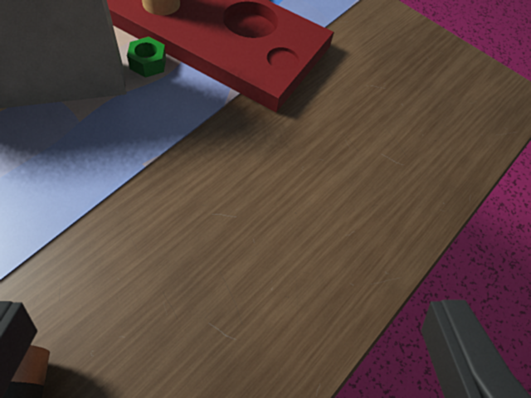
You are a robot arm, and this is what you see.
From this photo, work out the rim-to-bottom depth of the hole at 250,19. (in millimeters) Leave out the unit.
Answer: 12
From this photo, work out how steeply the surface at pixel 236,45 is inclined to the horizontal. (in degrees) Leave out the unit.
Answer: 0
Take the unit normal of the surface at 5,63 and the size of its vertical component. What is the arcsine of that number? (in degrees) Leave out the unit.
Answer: 0
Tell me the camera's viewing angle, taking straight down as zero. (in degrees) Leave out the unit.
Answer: 30
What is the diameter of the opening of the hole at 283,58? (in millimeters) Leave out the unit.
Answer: 25
